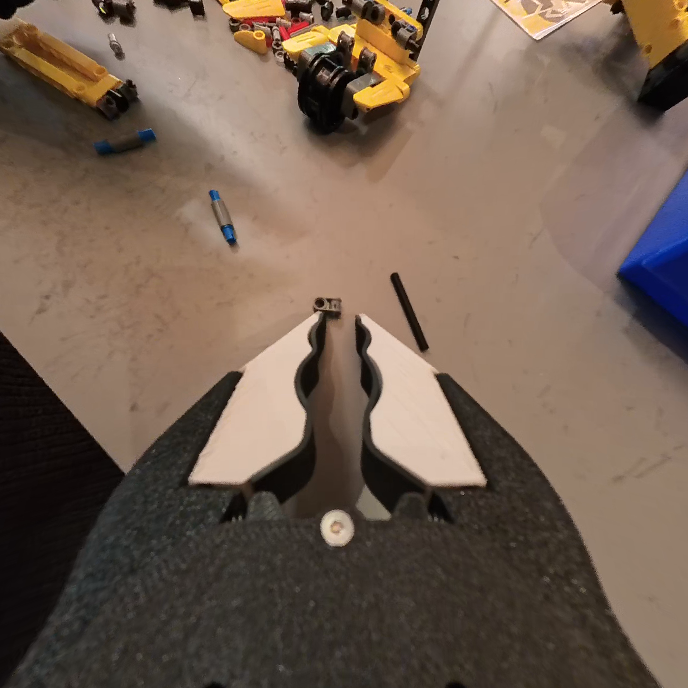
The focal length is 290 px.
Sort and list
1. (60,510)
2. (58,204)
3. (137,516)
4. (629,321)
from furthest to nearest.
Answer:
(629,321) > (58,204) > (60,510) > (137,516)

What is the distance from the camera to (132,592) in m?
0.04

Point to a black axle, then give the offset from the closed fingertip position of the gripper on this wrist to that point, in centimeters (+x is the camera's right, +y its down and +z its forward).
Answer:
(409, 313), offset (3.6, -0.3, 0.6)

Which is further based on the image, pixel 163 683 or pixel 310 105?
pixel 310 105

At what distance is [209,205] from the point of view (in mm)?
165

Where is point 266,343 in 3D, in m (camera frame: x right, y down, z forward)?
(-0.041, 0.000, 0.151)

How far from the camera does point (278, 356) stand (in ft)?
0.34

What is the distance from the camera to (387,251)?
0.17m

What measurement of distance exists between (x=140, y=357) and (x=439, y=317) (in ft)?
0.52

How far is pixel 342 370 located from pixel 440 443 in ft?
0.28

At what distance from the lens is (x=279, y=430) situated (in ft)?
0.25

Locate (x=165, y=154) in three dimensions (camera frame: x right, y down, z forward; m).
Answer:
(-0.104, -0.111, 0.169)

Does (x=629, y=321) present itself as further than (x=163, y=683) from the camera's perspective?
Yes

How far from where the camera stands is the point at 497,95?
206 mm

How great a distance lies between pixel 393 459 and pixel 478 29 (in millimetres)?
318

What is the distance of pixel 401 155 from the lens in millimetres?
186

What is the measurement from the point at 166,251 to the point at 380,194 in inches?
5.02

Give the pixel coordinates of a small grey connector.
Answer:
(327,306)

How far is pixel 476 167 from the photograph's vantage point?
0.19 metres
